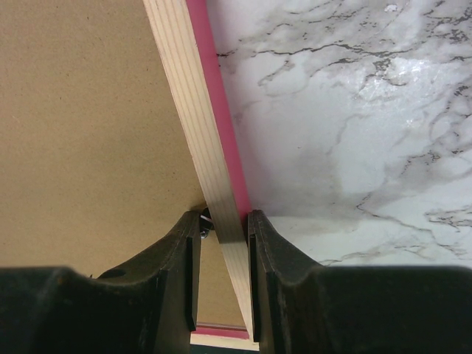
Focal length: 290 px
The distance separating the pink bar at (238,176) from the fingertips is 2.4 cm.
